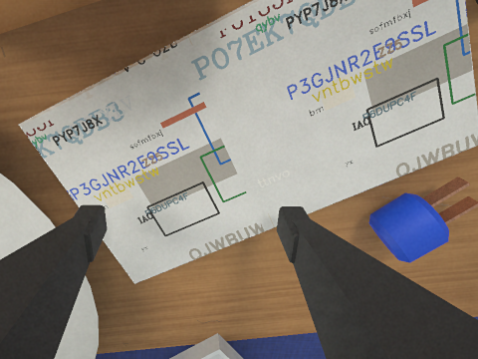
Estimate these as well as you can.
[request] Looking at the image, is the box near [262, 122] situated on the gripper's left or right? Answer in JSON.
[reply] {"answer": "right"}
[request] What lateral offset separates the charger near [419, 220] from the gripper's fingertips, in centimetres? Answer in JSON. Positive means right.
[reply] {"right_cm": 9.6}
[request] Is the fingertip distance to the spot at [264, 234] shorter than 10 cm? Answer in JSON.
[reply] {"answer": true}
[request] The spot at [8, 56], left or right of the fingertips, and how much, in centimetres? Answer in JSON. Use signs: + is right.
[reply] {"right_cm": -7.2}
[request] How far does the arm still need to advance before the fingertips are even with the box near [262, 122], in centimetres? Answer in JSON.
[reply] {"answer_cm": 1.3}
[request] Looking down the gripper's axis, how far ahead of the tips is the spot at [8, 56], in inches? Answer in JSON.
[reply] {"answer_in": 1.4}
